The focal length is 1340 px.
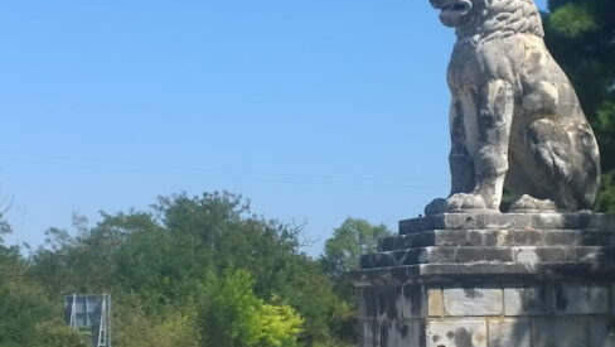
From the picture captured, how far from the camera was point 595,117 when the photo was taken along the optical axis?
752 inches

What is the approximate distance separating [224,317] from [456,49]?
46.4ft

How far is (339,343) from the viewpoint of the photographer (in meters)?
47.6

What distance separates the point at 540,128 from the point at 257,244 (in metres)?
36.5

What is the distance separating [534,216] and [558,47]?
7407mm

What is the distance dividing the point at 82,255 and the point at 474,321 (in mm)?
50870

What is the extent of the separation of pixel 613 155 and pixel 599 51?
156 centimetres

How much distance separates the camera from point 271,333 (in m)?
31.9

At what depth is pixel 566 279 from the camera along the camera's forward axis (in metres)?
12.2

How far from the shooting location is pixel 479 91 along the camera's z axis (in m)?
12.6

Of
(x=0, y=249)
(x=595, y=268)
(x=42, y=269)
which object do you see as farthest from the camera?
(x=42, y=269)

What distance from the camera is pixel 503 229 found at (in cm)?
1231

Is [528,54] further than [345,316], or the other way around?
[345,316]

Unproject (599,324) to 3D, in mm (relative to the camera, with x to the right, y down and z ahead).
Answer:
(2722, 1411, 12344)

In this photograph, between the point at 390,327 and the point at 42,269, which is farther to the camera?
the point at 42,269

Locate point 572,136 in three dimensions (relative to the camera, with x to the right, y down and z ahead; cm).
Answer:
(258, -36, 1289)

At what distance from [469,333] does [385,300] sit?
117 centimetres

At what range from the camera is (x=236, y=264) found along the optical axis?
4374 cm

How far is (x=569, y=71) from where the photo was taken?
19262 millimetres

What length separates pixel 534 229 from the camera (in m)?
12.4

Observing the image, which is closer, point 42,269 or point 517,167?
point 517,167

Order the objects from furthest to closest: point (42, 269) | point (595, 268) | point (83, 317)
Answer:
1. point (42, 269)
2. point (83, 317)
3. point (595, 268)

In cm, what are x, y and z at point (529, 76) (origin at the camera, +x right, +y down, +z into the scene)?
(213, -93, 1273)
